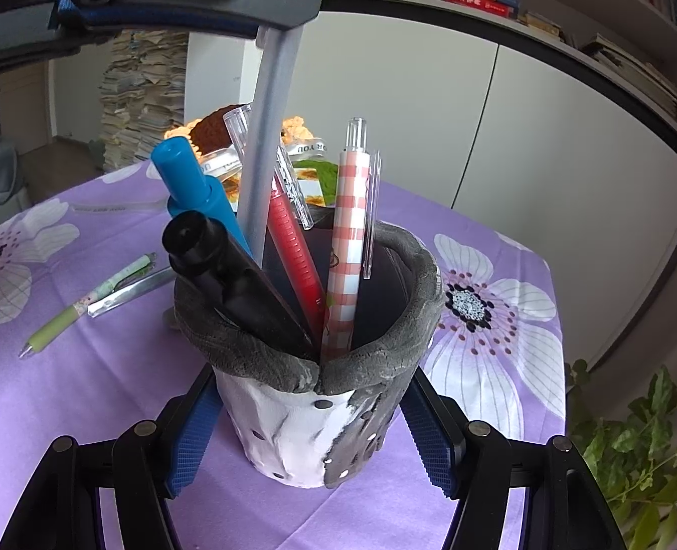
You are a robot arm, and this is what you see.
How far does the black marker seen at (224, 273) lie from the point of view of this shot? Answer: ~60 mm.
Note to self: check how much farther the point at (480, 382) is from the camera than the frosted pen seen at (266, 143). Answer: ~113 mm.
Which of the point at (563, 174) or the green pen seen at (88, 302) is the shorter distance from the camera? Answer: The green pen seen at (88, 302).
How far away does the point at (523, 143) sit from the point where this was shot? Answer: ~477 mm.
Range to the grey-rimmed white holder seen at (293, 424)? Answer: ~76 mm.
Could you work out the distance between the blue marker seen at (194, 189) and the grey-rimmed white holder seen at (293, 424)? Answer: ~64 mm.
Camera distance of the point at (64, 248)? Answer: ~198 mm.
